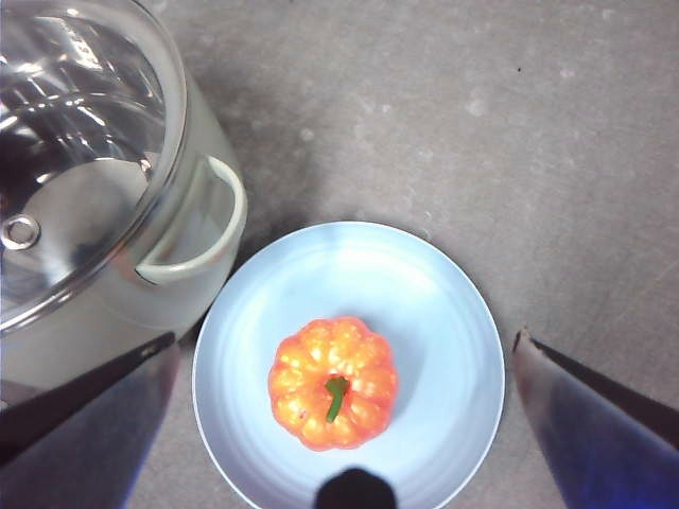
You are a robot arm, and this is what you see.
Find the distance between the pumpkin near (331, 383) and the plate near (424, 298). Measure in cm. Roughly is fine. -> ~11 cm
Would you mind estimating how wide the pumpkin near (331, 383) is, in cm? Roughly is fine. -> ~8 cm
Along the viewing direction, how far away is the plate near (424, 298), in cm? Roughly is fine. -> ~34 cm
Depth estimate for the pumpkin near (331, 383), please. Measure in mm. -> ~271 mm
